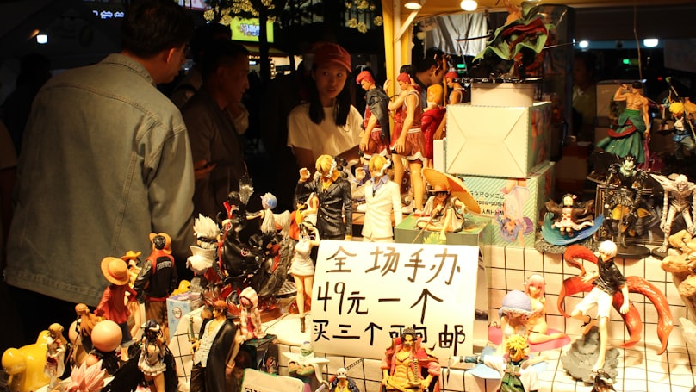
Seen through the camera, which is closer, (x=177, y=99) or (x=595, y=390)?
(x=595, y=390)

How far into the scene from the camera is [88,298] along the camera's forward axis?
2841 mm

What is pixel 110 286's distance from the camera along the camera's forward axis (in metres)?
2.75

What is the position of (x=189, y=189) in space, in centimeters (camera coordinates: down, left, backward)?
(-3, 67, -287)

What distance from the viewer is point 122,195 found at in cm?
275

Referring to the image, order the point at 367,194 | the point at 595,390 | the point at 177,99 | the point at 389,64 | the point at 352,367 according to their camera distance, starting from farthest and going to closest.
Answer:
1. the point at 389,64
2. the point at 177,99
3. the point at 367,194
4. the point at 352,367
5. the point at 595,390

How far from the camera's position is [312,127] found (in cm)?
464

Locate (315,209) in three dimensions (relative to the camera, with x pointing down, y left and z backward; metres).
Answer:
(0.07, 0.15, -3.25)

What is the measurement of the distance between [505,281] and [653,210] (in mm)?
723

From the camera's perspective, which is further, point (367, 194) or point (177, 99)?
point (177, 99)

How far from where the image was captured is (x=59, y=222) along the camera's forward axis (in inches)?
109

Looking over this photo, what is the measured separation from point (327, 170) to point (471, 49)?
4697mm

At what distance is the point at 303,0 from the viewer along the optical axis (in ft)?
17.4

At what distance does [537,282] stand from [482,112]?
3.04 feet

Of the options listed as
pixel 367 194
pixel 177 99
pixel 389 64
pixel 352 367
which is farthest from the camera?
pixel 389 64

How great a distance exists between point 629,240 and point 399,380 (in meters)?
1.30

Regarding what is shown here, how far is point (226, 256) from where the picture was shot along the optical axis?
277 cm

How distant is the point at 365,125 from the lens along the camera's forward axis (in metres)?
4.31

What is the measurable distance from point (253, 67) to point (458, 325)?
3.26 meters

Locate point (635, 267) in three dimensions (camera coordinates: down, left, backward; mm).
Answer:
(294, -1180, -2779)

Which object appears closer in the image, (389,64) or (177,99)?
(177,99)

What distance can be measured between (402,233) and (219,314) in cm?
91

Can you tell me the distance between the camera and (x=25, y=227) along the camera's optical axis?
279 cm
